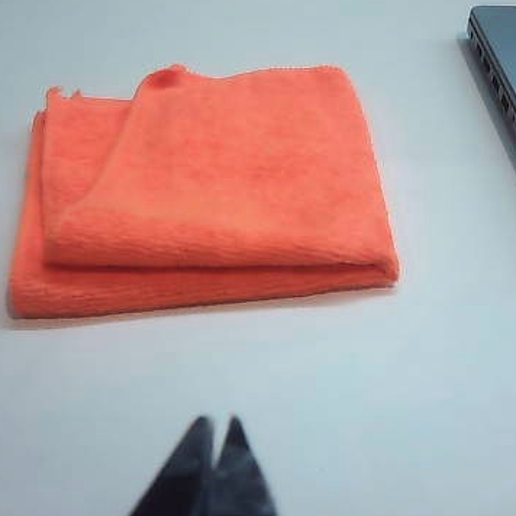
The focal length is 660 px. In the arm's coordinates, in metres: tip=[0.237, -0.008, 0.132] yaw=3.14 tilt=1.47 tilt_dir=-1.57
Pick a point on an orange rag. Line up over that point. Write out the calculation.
Orange rag: pixel (203, 194)
Going straight down, the gripper lands: below the picture
Error right in the picture ≈ -0.028 m
Error up in the picture ≈ 0.181 m
Picture right, in the arm's axes = (cos(yaw), sin(yaw)) = (cos(3.14), sin(3.14)) = (-1.000, 0.002)
Picture up, in the arm's axes = (-sin(yaw), cos(yaw)) = (-0.002, -1.000)
Move = error right · picture right + error up · picture up = -0.028 · (-1.000, 0.002) + 0.181 · (-0.002, -1.000) = (0.028, -0.181) m
Target = tip + move = (0.237, -0.008) + (0.028, -0.181) = (0.265, -0.189) m
Length of the move = √(0.028² + (-0.181)²) = 0.183 m
Lined up to begin with (within 0.02 m)? 0.183 ≥ 0.02, so no
